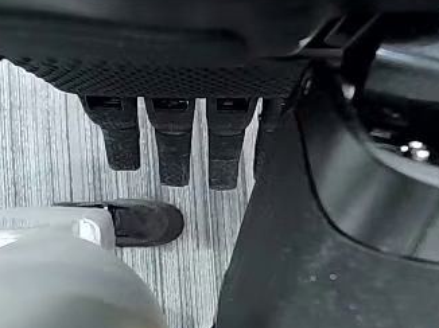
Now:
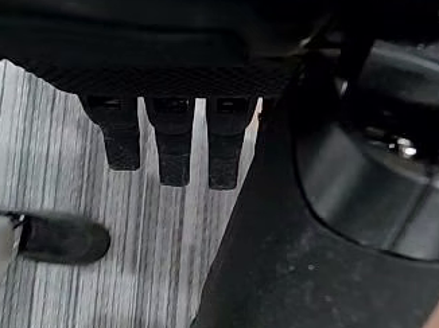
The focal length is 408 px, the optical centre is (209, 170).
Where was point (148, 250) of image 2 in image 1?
[219, 224]
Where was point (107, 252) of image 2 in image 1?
[182, 230]
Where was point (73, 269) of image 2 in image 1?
[155, 249]
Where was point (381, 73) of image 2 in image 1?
on the gripper
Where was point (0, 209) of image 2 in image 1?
[83, 203]
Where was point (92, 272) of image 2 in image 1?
[171, 250]
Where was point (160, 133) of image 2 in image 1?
on the gripper
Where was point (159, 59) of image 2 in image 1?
on the gripper
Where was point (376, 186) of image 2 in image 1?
on the gripper
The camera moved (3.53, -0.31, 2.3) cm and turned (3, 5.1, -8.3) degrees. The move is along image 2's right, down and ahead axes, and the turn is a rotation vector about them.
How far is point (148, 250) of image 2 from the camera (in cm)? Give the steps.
Same point in image 1: (219, 224)
Lens distortion: small
Corrected for the turn = (219, 224) rotated by (-3, -5.1, 8.3) degrees = (173, 244)
Shift in x = 173 − 148 = 25 px
Pixels from centre = 173 − 209 = -36 px
Depth = (focal length × move right − pixels from centre × move ahead) ÷ shift = (408 × 3.53 − (-36) × 2.3) ÷ 25 = (1440.24 − (-82.8)) ÷ 25 = 1523.04 ÷ 25 = 60.9 cm
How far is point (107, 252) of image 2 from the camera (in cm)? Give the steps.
Same point in image 1: (182, 230)
Lens distortion: small
Corrected for the turn = (182, 230) rotated by (-3, -5.1, 8.3) degrees = (135, 245)
Shift in x = 135 − 107 = 28 px
Pixels from centre = 135 − 209 = -74 px
Depth = (focal length × move right − pixels from centre × move ahead) ÷ shift = (408 × 3.53 − (-74) × 2.3) ÷ 28 = (1440.24 − (-170.2)) ÷ 28 = 1610.44 ÷ 28 = 57.5 cm
